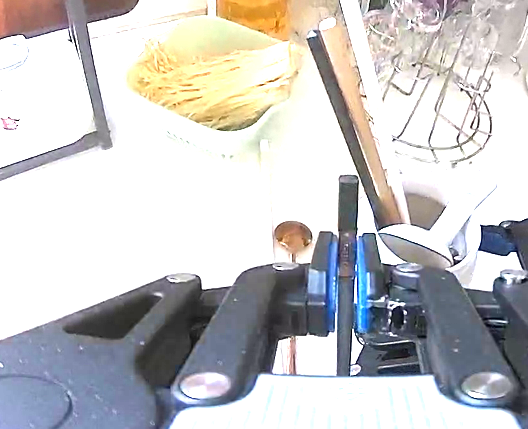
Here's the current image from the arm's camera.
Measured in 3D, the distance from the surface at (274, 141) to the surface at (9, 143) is 26cm.
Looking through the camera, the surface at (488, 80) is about 53cm away.
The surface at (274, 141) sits 45cm from the camera.
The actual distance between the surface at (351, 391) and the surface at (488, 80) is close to 57cm.
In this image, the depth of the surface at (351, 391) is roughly 6cm.
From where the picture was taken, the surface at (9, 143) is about 40cm away.
